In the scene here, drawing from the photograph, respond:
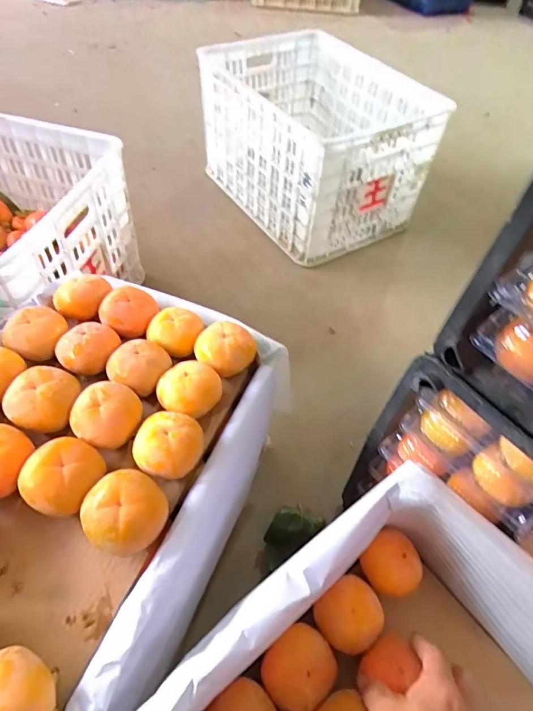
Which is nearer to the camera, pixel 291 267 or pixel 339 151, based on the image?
pixel 339 151

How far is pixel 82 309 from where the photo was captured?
19.43 inches

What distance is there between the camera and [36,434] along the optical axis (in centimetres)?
40.6

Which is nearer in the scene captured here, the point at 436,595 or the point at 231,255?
the point at 436,595

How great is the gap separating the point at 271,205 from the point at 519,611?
32.65 inches

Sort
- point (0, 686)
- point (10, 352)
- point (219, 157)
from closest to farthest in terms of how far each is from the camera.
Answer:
1. point (0, 686)
2. point (10, 352)
3. point (219, 157)

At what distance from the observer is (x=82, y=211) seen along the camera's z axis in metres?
0.633

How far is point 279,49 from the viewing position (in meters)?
1.090

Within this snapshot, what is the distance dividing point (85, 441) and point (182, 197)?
2.722 ft

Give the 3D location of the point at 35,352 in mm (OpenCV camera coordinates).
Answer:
(-236, -3, 450)

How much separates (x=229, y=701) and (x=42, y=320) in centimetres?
39.2

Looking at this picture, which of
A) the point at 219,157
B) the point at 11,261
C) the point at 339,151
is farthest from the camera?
the point at 219,157

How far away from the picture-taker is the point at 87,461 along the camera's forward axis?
0.381m

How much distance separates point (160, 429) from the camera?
1.282 feet

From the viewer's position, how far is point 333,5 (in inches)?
88.27

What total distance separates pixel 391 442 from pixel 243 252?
593 millimetres

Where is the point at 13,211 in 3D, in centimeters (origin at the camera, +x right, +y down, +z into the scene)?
(-46.6, -26.6, 81.2)

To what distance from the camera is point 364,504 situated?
0.389 meters

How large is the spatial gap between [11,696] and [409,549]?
339 mm

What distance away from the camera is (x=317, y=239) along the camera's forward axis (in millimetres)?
917

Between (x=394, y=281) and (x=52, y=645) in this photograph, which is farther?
(x=394, y=281)

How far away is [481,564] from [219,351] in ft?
0.999

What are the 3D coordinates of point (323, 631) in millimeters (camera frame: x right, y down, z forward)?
(52, 249, 397)
